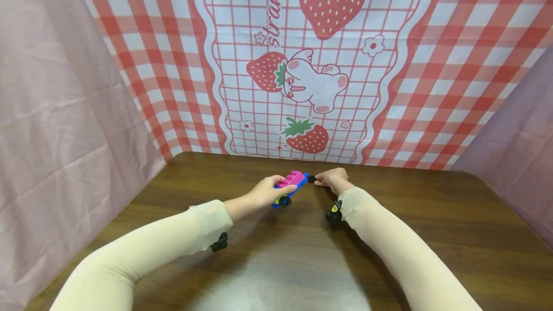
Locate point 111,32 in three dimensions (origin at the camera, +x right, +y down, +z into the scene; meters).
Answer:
(-0.358, -0.304, 0.469)

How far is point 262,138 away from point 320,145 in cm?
18.6

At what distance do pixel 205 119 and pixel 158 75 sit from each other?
0.592ft

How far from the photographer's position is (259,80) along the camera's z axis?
541 millimetres

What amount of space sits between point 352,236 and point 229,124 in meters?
0.48

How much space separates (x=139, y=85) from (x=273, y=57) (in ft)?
1.20

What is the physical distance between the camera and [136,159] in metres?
0.61

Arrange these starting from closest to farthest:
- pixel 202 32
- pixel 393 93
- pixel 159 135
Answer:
pixel 202 32 < pixel 393 93 < pixel 159 135

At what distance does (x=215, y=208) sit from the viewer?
1.211 feet

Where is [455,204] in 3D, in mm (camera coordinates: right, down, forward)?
(474, 140, 540)

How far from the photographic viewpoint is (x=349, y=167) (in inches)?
28.27

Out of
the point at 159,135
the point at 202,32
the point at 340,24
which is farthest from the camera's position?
the point at 159,135

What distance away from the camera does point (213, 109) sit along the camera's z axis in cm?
63.3

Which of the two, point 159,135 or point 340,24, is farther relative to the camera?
point 159,135

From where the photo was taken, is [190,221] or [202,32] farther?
[202,32]

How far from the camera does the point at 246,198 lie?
401 millimetres

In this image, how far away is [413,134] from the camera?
600mm

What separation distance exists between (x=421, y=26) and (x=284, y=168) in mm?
526

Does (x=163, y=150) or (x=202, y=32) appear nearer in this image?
(x=202, y=32)

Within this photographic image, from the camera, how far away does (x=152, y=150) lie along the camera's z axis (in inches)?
26.16

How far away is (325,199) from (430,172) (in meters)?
0.37

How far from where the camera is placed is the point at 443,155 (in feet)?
2.10

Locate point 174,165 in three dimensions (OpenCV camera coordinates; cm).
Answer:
(-34.1, 4.0, 73.4)
